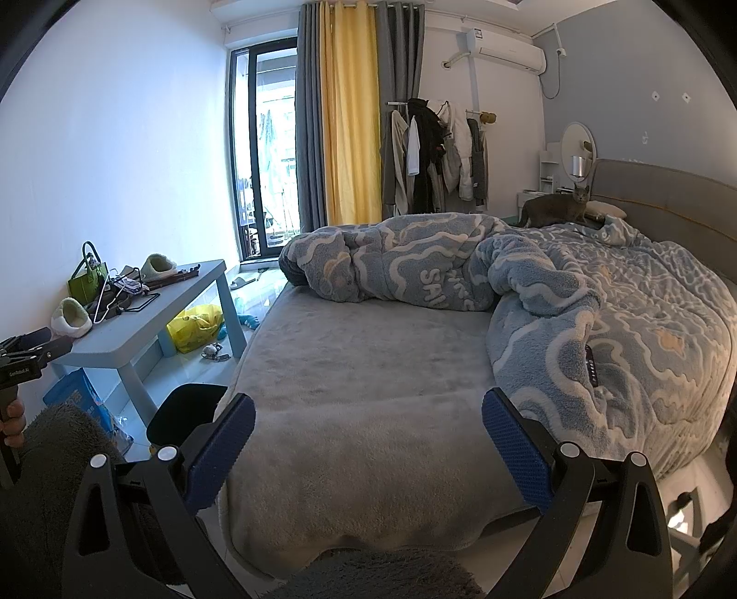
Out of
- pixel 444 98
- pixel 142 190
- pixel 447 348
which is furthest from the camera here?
pixel 444 98

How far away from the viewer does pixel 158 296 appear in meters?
0.733

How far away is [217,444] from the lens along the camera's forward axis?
7.6 cm

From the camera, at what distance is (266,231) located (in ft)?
8.369

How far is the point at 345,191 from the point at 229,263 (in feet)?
3.918

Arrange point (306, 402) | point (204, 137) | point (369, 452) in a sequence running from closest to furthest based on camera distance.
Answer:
point (369, 452)
point (306, 402)
point (204, 137)

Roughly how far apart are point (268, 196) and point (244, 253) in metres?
0.604

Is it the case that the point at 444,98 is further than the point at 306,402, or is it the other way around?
the point at 444,98

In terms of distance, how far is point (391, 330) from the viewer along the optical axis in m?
0.532

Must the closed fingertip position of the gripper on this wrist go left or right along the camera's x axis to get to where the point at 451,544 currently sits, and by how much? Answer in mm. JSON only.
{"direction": "right", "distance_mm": 82}

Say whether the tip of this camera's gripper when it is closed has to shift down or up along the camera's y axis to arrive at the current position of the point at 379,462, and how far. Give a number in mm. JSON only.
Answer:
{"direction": "down", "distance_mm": 122}

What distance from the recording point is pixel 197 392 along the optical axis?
24.45 inches

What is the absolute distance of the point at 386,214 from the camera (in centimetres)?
212.0

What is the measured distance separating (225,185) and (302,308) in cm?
218.2

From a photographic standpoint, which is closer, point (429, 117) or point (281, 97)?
point (429, 117)

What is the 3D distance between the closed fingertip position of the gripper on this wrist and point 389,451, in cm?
18.9

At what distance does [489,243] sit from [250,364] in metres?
0.497

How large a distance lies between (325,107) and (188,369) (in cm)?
202.8

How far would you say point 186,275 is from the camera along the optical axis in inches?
34.67

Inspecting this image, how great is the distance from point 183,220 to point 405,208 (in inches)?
61.49

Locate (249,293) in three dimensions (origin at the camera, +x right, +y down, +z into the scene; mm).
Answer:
(-873, -127, 1961)

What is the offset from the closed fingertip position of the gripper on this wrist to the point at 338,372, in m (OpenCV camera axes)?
(-0.043, 0.052, 0.272)

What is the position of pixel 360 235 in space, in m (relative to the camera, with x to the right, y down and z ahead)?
(-0.016, -0.180, 0.661)

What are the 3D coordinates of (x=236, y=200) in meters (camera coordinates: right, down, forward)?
(-1.225, -1.035, 2.298)

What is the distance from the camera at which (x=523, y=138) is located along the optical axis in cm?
200.6

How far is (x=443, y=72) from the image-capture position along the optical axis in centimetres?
177.5

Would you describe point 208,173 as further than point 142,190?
Yes
